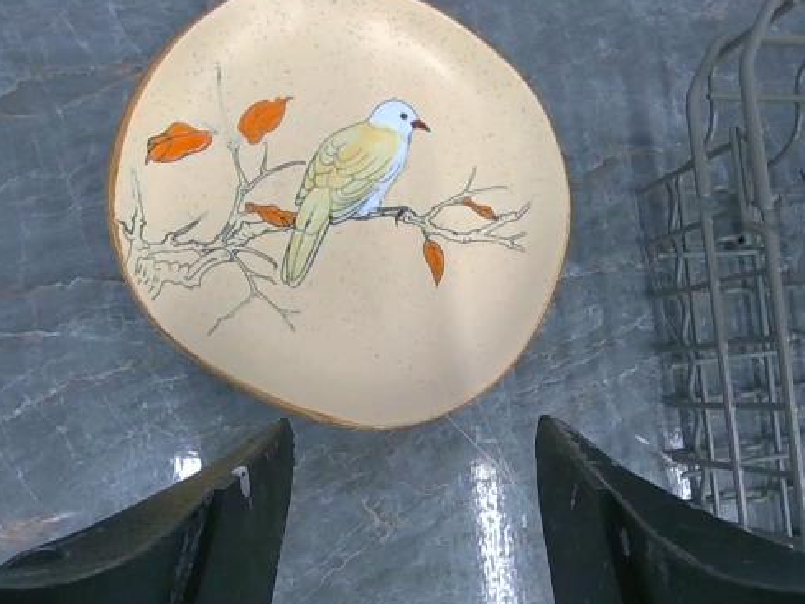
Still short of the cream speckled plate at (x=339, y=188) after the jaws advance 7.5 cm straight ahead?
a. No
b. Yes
b
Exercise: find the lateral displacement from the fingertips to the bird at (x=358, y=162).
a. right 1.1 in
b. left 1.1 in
b
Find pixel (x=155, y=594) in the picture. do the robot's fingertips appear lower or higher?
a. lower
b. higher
b
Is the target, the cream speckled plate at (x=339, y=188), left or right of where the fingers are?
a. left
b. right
a
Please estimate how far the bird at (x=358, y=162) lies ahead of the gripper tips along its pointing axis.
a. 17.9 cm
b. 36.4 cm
a
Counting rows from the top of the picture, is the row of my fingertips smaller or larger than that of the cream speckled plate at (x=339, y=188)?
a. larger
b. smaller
a
